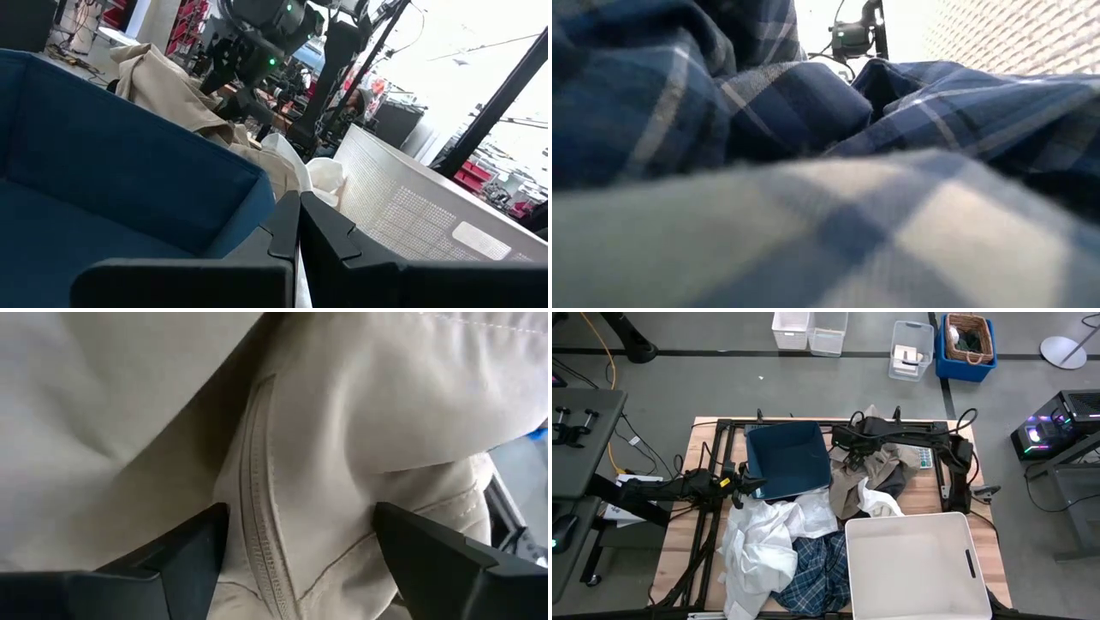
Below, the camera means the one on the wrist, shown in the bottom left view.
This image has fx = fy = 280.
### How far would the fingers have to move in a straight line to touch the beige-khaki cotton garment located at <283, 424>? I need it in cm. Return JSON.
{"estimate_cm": 3.8}

